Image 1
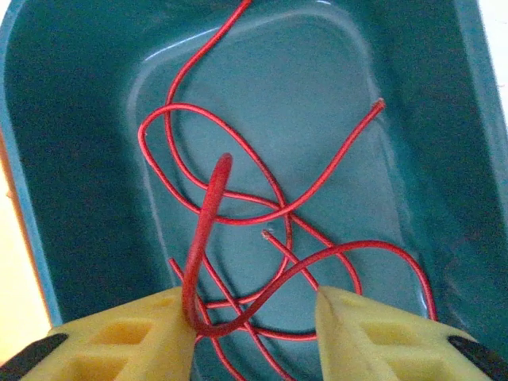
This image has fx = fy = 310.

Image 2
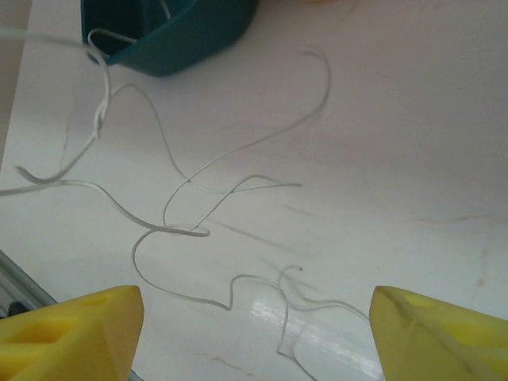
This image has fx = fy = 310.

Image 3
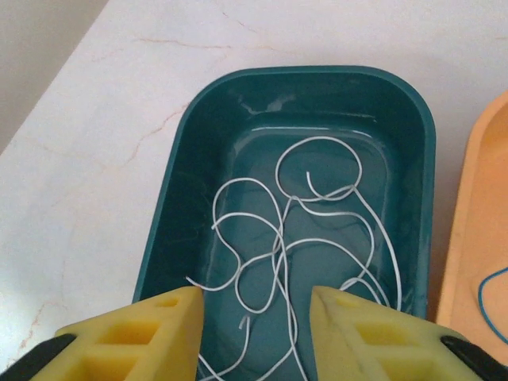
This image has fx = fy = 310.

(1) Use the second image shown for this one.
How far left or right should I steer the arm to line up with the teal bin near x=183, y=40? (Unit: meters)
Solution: Left 0.056 meters.
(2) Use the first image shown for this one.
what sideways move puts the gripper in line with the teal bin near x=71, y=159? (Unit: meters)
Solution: Left 0.085 meters.
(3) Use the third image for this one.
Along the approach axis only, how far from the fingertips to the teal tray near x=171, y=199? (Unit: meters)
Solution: 0.120 meters.
